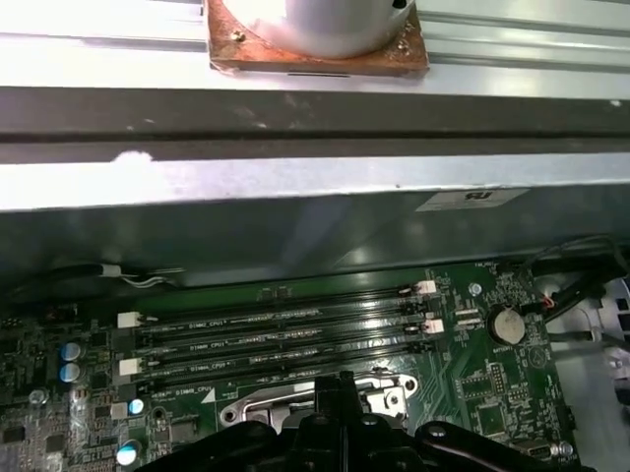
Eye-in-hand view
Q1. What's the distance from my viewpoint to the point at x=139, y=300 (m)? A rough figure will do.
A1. 0.19 m

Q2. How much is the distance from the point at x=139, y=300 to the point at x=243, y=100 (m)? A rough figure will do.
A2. 0.16 m

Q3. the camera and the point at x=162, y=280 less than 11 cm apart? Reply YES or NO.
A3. NO

